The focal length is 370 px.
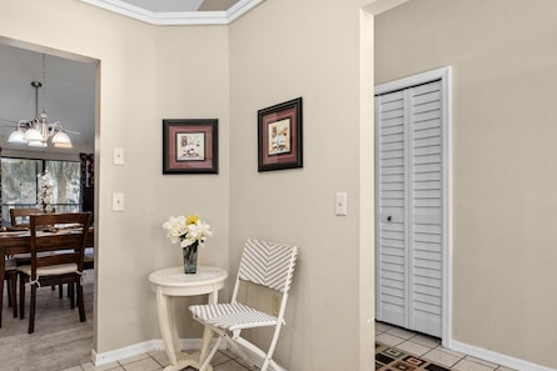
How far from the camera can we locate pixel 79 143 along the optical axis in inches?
354

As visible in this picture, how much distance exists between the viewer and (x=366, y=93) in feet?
6.27

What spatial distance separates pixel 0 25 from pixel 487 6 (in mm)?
3091

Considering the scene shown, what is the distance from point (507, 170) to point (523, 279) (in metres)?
0.72

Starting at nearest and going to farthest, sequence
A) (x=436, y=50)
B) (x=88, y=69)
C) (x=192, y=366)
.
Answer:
1. (x=192, y=366)
2. (x=436, y=50)
3. (x=88, y=69)

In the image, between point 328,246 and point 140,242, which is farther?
point 140,242

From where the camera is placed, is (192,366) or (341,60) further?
(192,366)

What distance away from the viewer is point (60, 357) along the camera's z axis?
2567 mm

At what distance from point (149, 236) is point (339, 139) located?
160cm

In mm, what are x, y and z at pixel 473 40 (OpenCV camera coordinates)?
(1366, -1010, 2660)

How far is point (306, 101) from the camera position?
219 cm

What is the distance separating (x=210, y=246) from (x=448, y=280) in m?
1.80

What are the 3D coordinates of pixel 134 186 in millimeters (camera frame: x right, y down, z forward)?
(-1045, 14, 2668)

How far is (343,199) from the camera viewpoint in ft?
6.40

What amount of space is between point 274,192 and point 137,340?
1.51m

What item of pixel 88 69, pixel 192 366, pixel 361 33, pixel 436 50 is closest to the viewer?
pixel 361 33

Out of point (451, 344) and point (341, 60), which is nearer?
point (341, 60)

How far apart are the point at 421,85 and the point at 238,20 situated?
4.90 ft

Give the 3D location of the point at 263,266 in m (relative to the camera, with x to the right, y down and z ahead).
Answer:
(-0.09, 0.51, 2.28)

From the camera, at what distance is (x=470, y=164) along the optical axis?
267cm

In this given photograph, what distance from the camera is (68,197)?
29.5ft

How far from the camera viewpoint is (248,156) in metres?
2.63

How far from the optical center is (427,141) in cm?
293
